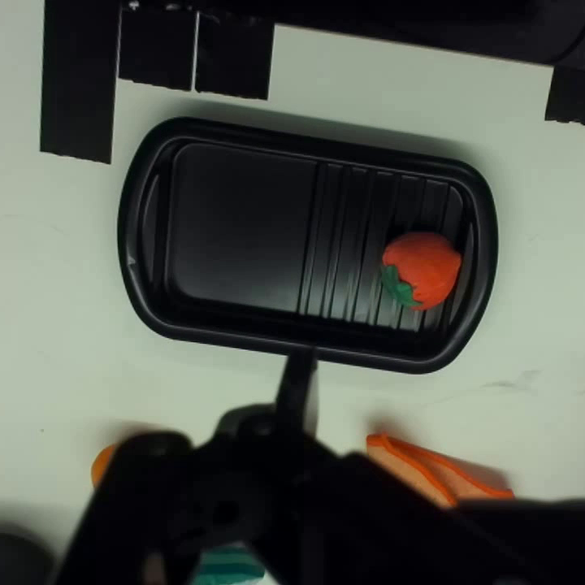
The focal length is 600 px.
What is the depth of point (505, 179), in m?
0.417
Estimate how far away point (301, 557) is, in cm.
9.9
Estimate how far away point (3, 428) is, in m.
0.483
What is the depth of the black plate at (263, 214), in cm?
40.5
